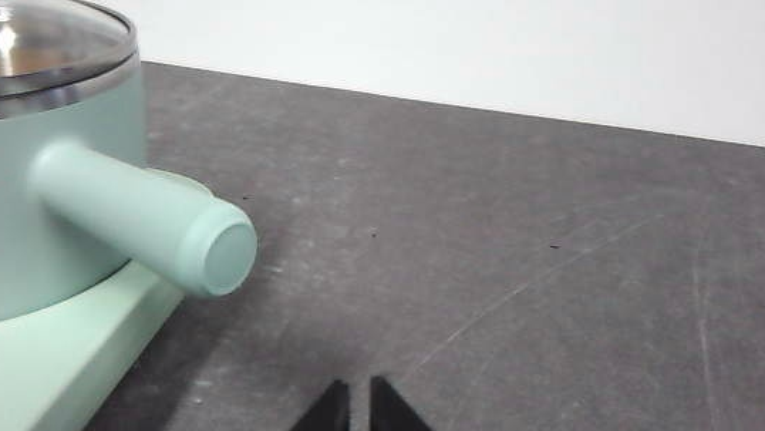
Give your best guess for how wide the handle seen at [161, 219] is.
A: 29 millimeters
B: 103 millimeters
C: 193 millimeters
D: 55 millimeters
A
